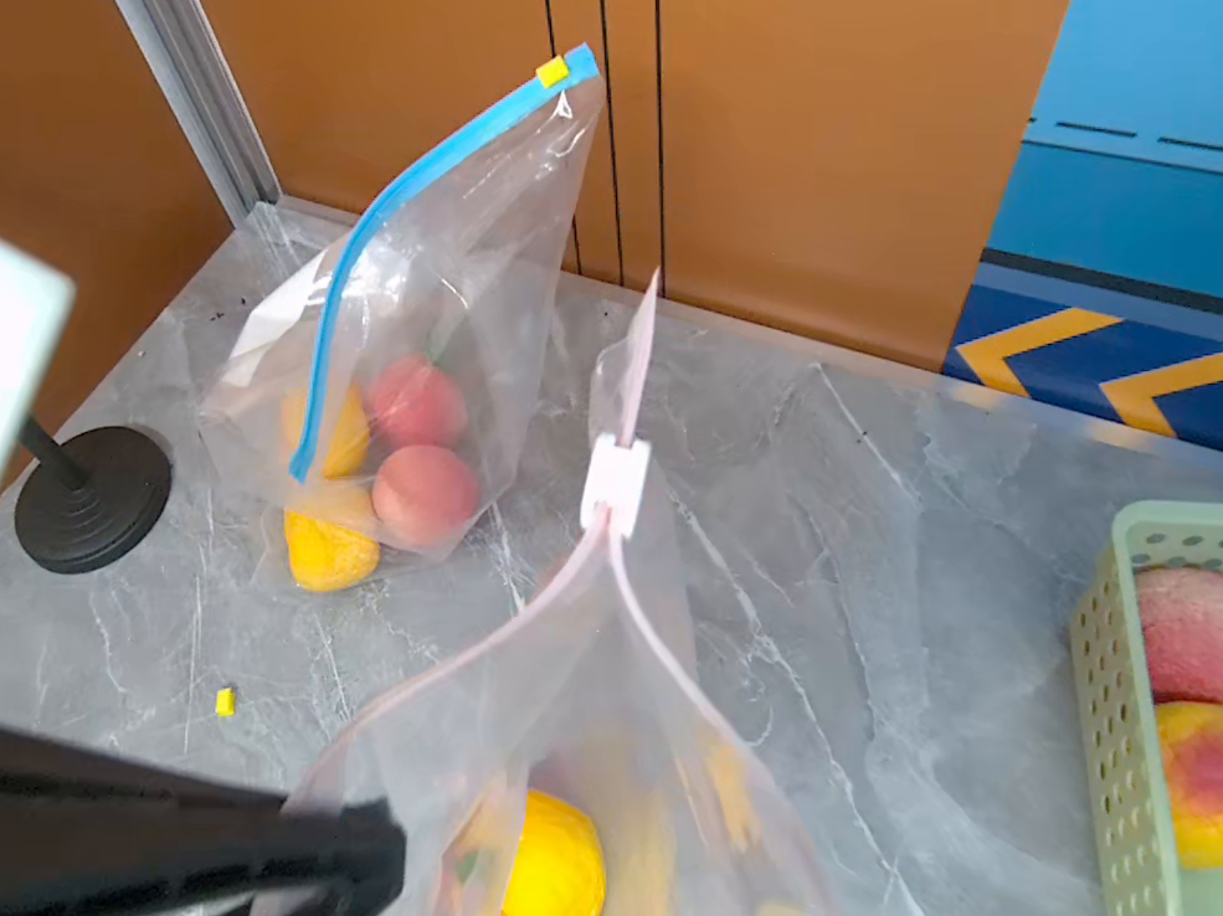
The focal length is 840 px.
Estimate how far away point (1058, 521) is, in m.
0.48
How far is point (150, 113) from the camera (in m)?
0.69
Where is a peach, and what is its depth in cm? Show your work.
Pixel: (1202, 616)
Edges: (1203, 569), (1203, 700)
Size in the image = 700 - 569 = 131 px
Actual size ≈ 5.6 cm
Depth = focal length · actual size / size in the image = 840 · 5.6 / 131 = 35.9 cm
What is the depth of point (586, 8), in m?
0.50
